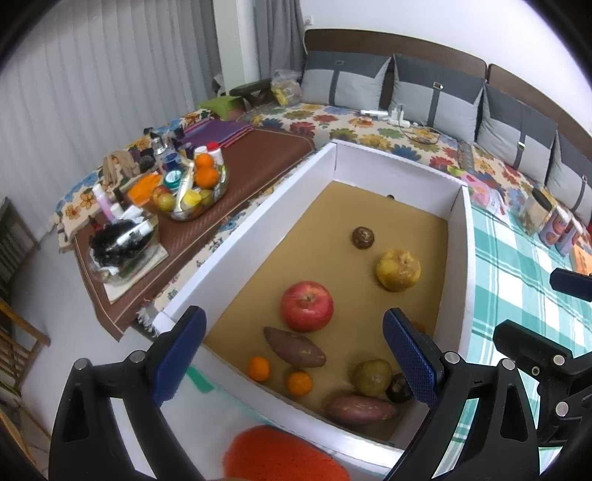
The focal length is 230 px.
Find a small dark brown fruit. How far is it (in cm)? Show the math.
Pixel: (363, 238)
Edge pixels: (354, 229), (371, 246)
Span in the image = sqrt((371 - 354)^2 + (246 - 229)^2) = 24 px
True span ≈ 4.3 cm
Depth = focal length * true span / span in the image = 230 * 4.3 / 24 = 41.2 cm
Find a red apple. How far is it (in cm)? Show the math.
Pixel: (306, 305)
Edge pixels: (279, 306), (333, 306)
Span in the image = 333 - 279 = 54 px
True span ≈ 6.7 cm
Depth = focal length * true span / span in the image = 230 * 6.7 / 54 = 28.5 cm
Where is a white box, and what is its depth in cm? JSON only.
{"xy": [244, 226], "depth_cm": 30.2}
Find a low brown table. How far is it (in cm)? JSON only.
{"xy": [259, 163], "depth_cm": 76.0}
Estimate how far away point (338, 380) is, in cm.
25.1
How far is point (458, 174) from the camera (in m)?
0.491
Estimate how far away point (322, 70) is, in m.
1.142
